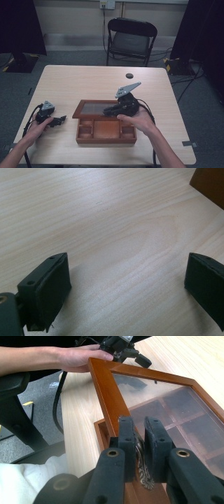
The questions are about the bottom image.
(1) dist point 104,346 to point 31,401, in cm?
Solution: 149.6cm
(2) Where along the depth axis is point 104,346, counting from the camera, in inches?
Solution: 12.4in
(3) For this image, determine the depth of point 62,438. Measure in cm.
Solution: 121.5cm
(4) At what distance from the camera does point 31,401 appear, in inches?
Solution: 62.5in
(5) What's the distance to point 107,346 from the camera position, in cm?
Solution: 31.2cm
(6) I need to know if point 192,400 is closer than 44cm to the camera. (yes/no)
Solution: yes
